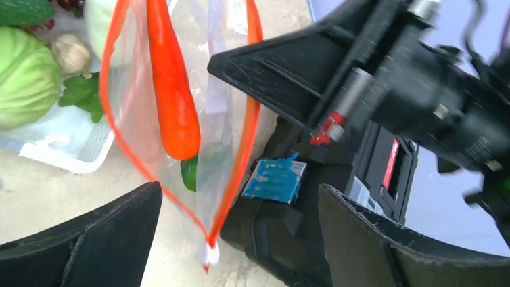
Q1. Find the left/right offset of the orange carrot located at column 169, row 78 relative to the tips of the gripper.
A1. 75 millimetres left

Q2. In the approach direction, what's the distance between the fingertips and the orange carrot located at column 169, row 78?
A2. 154 millimetres

